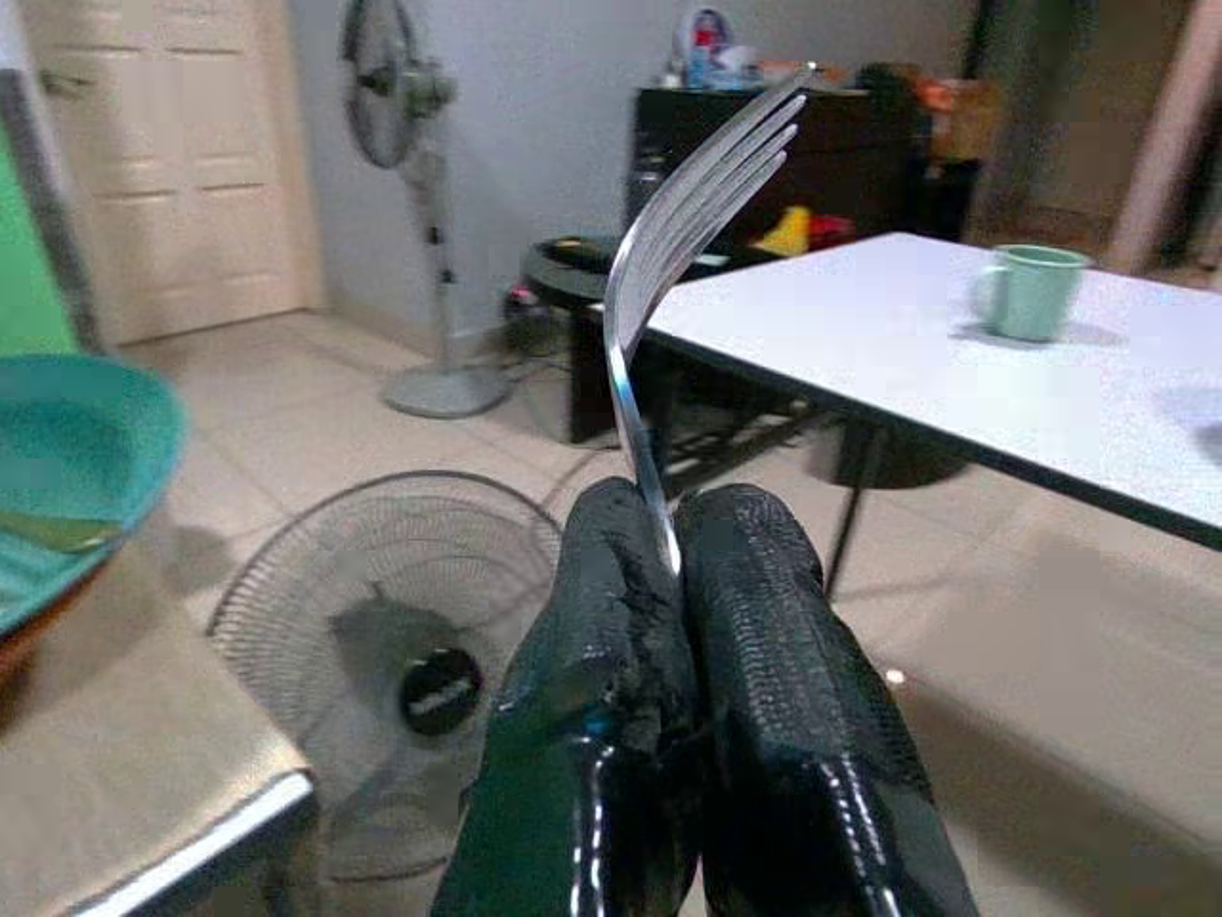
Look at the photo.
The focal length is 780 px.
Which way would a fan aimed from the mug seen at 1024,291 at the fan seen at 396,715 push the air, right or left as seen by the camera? Left
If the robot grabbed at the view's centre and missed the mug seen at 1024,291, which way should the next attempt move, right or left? Right
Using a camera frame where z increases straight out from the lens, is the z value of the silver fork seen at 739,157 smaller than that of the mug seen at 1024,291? Yes
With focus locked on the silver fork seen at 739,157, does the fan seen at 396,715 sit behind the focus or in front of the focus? Behind the focus
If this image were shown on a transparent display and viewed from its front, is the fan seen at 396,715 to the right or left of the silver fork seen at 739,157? Left
